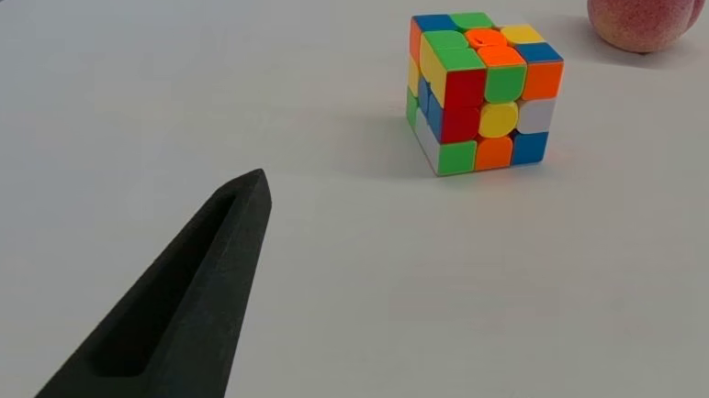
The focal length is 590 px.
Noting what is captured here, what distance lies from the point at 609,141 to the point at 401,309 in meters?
0.161

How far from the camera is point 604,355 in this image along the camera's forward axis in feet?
0.651

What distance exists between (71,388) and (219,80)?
294 mm

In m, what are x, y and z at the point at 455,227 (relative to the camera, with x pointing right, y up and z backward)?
(0.044, -0.013, -0.253)

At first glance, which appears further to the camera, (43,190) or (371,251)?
(43,190)

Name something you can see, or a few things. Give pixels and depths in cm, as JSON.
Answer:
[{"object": "white table", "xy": [43, 105], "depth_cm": 33.6}]

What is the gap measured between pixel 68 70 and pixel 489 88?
245 mm

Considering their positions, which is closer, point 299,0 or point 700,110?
point 700,110

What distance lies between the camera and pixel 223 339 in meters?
0.097

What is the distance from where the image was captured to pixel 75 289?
0.772 feet

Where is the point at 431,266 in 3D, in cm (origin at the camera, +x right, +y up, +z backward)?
(3.1, -2.7, -23.6)

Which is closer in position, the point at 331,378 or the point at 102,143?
the point at 331,378

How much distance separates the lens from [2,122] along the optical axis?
1.063 feet

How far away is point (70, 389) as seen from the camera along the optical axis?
76 mm

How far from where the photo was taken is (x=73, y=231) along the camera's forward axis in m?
0.260

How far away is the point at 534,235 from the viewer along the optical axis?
9.74 inches

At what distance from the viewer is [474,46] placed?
0.847ft

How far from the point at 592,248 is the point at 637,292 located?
0.028m
